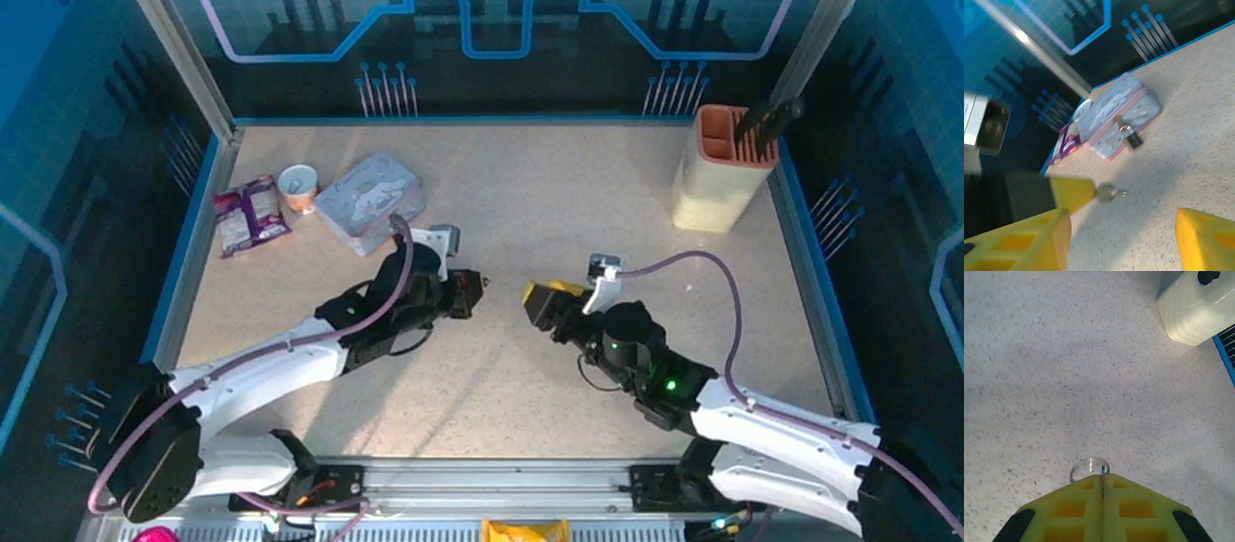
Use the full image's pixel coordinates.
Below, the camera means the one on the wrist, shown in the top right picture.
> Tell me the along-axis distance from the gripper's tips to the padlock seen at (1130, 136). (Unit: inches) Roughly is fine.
13 inches.
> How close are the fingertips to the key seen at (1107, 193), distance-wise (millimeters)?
95 millimeters.
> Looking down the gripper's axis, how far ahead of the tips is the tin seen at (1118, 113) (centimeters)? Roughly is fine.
35 centimeters.
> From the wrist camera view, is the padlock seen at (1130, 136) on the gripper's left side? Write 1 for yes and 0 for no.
0
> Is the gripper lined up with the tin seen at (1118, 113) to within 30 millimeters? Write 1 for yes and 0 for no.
0
